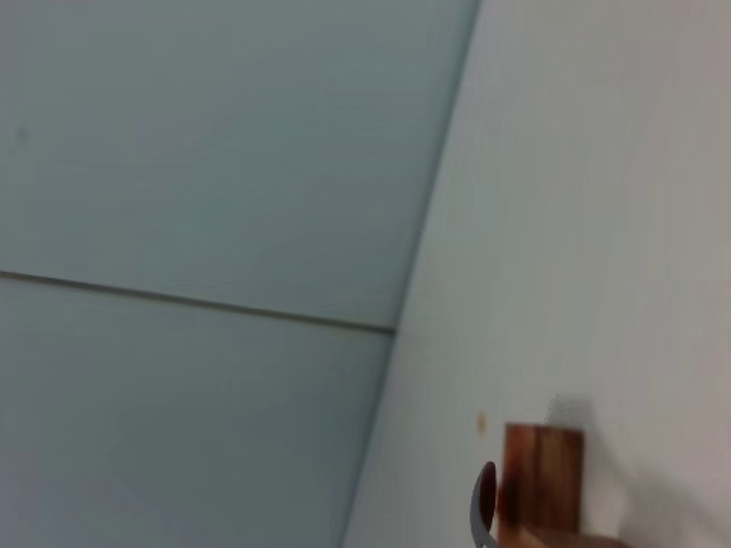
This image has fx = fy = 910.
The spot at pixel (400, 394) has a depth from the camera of 43.3 cm.
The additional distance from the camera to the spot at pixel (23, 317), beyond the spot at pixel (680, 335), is 22.9 cm.
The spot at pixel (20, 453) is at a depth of 47.7 cm.
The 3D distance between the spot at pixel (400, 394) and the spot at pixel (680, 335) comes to 23.4 cm.
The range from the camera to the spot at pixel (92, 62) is 39.4 cm.
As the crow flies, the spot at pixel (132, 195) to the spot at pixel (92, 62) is 6.2 cm.
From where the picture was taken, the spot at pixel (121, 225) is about 42.4 cm away.
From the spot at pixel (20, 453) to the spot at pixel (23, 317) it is 8.3 cm.
